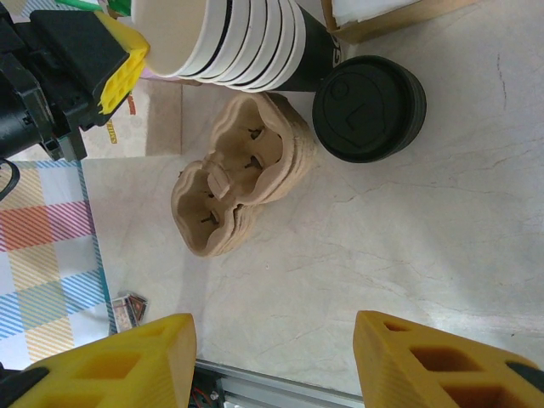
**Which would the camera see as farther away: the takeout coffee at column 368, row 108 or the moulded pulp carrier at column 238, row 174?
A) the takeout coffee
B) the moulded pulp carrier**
B)

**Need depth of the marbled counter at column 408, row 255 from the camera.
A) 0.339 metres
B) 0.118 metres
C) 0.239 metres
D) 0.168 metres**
A)

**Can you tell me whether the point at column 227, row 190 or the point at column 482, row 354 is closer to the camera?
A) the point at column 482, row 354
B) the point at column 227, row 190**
A)

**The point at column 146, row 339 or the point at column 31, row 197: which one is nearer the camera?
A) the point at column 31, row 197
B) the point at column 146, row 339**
B)

